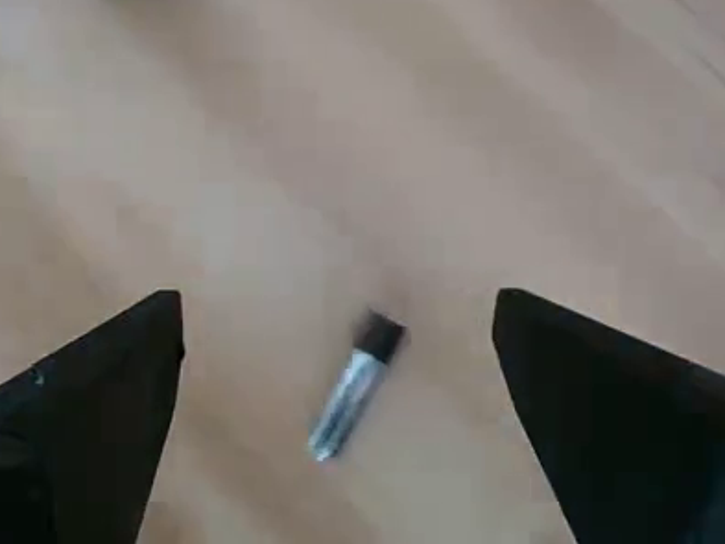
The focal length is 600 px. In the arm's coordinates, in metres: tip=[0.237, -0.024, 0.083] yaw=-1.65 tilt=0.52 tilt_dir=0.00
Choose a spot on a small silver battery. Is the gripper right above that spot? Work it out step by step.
Small silver battery: at (347, 384)
Where the gripper would land: (332, 312)
Offset right in the picture ~ 0.005 m
Offset up in the picture ~ -0.025 m
Picture right, in the arm's axes = (cos(yaw), sin(yaw)) = (cos(-1.65), sin(-1.65)) = (-0.079, -0.997)
Picture up, in the arm's axes = (-sin(yaw), cos(yaw)) = (0.997, -0.079)
Move = offset right * picture right + offset up * picture up = 0.005 * (-0.079, -0.997) + (-0.025) * (0.997, -0.079) = (-0.025, -0.003) m
Target = tip + move = (0.237, -0.024) + (-0.025, -0.003) = (0.212, -0.027) m
Distance to move = sqrt((-0.025)**2 + (-0.003)**2) = 0.025 m
Lined up (within 0.02 m)? 0.025 >= 0.02, so no
